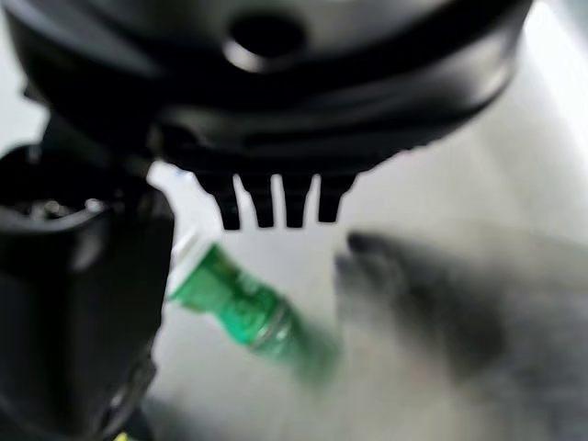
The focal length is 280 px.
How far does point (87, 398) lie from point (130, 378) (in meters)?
0.014

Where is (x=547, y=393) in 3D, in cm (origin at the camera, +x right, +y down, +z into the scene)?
(7.8, 5.1, 8.4)

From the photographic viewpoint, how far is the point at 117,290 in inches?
2.65

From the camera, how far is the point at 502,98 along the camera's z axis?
130 mm

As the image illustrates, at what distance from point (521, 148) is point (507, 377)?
90mm

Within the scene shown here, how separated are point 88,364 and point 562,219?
15.5 centimetres

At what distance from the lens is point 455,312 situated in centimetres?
10.7

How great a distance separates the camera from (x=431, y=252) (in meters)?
0.124

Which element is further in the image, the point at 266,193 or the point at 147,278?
the point at 266,193

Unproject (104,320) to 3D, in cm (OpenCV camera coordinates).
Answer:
(-4.6, 2.2, 6.7)

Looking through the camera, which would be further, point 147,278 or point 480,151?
point 480,151

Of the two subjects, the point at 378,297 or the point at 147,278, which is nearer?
the point at 147,278

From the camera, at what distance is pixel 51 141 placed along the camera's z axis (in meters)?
0.061

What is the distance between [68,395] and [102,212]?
4.9 cm

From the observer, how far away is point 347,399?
120 mm

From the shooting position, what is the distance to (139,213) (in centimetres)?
6.8

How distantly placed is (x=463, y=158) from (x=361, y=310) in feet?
0.287

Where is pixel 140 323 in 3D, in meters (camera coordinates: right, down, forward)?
(-0.044, 0.027, 0.080)

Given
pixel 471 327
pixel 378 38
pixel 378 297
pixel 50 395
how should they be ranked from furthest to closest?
1. pixel 378 297
2. pixel 471 327
3. pixel 50 395
4. pixel 378 38

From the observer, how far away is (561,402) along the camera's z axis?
0.267ft

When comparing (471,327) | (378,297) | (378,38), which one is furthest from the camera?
(378,297)

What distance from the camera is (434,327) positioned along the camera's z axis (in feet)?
0.361

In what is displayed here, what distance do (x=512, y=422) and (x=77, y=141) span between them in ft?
0.469
